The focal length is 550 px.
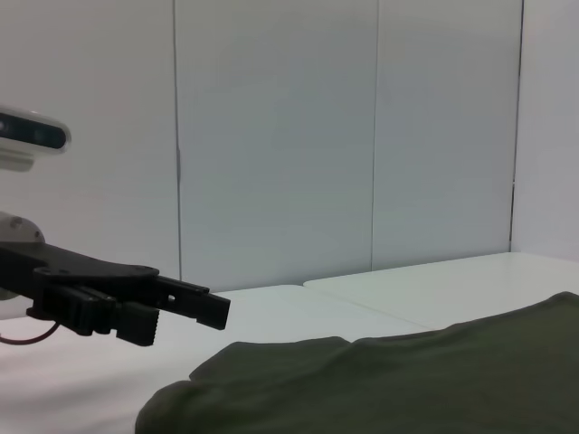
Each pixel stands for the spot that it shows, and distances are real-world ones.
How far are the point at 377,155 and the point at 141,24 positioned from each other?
48.9 centimetres

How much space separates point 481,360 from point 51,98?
2.048ft

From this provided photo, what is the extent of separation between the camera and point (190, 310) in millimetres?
448

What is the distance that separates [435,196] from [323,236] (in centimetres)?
29.3

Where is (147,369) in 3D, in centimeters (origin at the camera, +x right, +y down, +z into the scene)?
(-14.8, 15.2, 55.4)

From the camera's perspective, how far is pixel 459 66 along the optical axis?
1141 millimetres

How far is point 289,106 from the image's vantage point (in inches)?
36.96

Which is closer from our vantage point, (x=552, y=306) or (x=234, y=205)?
(x=552, y=306)

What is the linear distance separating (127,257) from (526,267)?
767 mm

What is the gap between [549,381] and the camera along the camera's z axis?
51.4cm

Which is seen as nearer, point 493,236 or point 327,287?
point 327,287

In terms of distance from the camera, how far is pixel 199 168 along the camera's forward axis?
86.2 cm

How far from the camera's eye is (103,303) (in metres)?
0.358

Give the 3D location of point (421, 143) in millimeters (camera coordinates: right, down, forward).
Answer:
(256, -152, 1113)

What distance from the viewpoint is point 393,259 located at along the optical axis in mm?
1110

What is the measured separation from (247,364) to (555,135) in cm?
93.4

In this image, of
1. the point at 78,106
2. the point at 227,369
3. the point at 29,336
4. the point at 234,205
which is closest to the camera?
the point at 227,369

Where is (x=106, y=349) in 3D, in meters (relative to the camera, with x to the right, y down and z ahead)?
(-0.211, 0.147, 0.617)

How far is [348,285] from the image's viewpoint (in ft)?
3.101

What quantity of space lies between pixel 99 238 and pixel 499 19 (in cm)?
93.8

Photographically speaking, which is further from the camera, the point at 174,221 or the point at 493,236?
the point at 493,236

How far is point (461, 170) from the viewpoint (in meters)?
1.183

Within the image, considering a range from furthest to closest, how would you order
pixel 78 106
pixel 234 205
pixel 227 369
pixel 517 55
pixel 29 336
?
pixel 517 55 > pixel 234 205 > pixel 78 106 > pixel 29 336 > pixel 227 369
